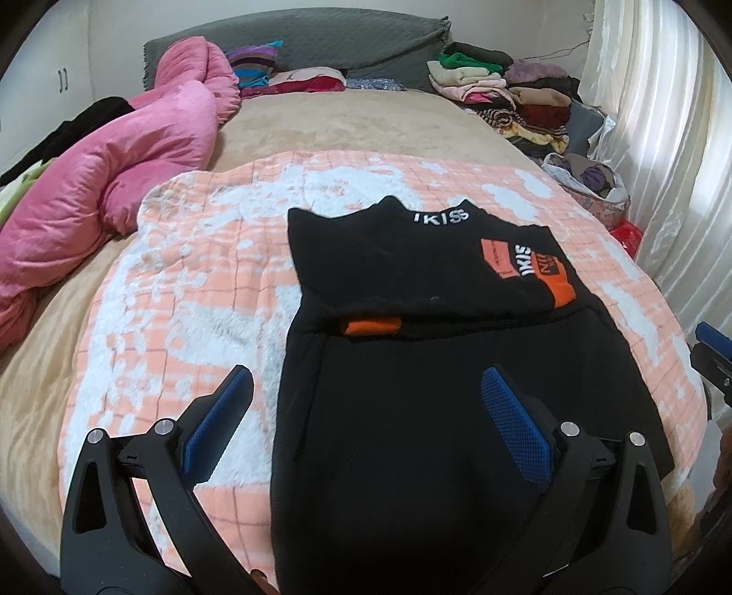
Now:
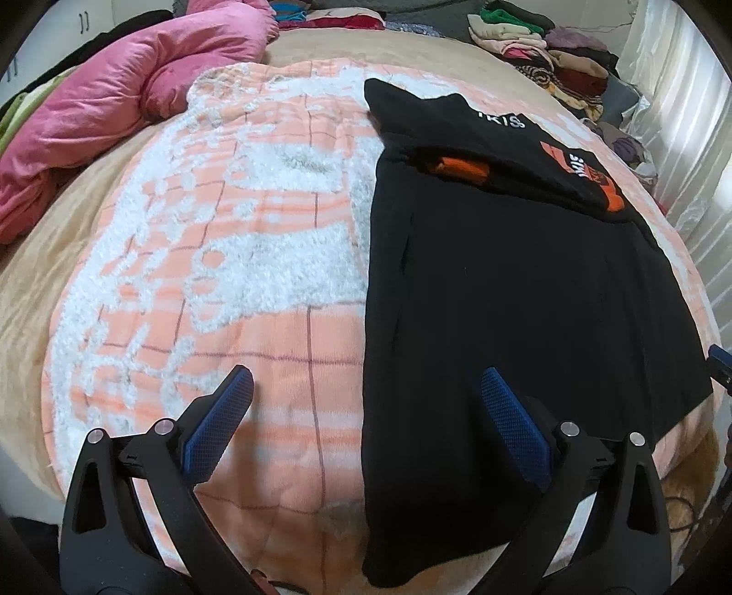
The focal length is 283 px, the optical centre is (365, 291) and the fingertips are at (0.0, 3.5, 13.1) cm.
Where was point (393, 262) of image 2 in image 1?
[289, 455]
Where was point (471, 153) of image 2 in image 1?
[379, 311]
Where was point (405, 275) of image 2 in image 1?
[299, 466]
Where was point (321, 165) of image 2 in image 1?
[241, 338]
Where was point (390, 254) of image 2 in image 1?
[285, 451]
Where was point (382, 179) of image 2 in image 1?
[289, 359]
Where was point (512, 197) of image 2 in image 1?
[429, 342]
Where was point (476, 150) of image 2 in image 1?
[386, 304]
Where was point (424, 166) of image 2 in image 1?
[336, 328]
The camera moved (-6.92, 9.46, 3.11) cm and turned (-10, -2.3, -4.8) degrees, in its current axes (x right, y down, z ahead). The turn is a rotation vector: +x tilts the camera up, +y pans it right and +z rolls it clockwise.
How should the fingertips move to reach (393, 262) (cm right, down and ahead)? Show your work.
Match in image 1: (289, 455)
Lens distortion: too large to triangulate
Estimated depth: about 15.2 cm
Right of the camera = (x - centre x) * depth / focal length = (393 - 365) * 15.2 / 283 = 1.5 cm
Down from the camera = (y - centre y) * depth / focal length = (262 - 291) * 15.2 / 283 = -1.6 cm
Offset = (right, down, depth) - fingertips = (1.5, -1.6, 15.2) - (0.0, 3.5, 13.1) = (1.5, -5.1, 2.1) cm
Between the fingers? no
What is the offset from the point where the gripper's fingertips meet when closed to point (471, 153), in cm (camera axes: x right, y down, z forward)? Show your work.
Match in image 1: (379, 311)
Lens distortion: too large to triangulate
Estimated depth: about 20.9 cm
Right of the camera: about 9.1 cm
Down from the camera: about -11.9 cm
Offset = (right, down, depth) - fingertips = (9.1, -11.9, 20.9) - (0.0, 3.5, 13.1) = (9.1, -15.4, 7.8) cm
Between the fingers? no
